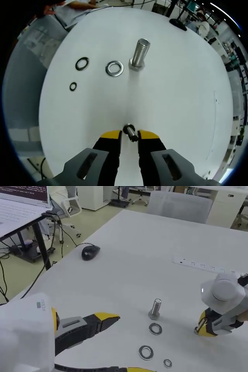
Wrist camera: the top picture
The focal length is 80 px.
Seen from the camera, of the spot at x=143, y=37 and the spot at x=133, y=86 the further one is the spot at x=143, y=37.
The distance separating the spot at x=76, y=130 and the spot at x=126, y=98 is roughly 11.6 cm.
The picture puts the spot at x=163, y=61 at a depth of 17.3 cm.
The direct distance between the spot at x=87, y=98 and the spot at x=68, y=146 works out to 11.5 cm.
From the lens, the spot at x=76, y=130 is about 12.3 cm away.
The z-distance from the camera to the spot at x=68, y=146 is 11.2 cm.
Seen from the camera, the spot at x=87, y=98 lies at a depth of 13.9 cm.
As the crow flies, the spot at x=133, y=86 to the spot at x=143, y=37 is 15.4 cm.
